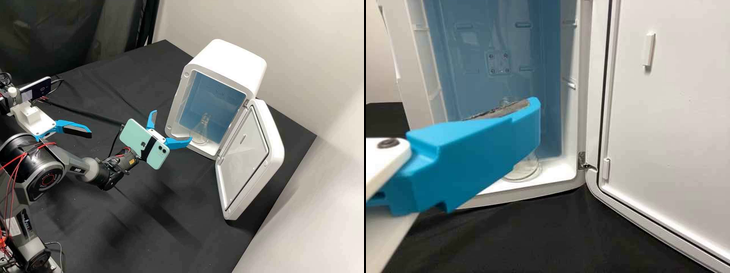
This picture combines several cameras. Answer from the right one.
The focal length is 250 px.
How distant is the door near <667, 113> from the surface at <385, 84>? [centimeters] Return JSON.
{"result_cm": 130.5}
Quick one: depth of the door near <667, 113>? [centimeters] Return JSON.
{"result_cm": 28.2}
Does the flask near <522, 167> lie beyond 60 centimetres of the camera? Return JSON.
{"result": false}
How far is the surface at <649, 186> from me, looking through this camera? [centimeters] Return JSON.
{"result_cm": 32.7}
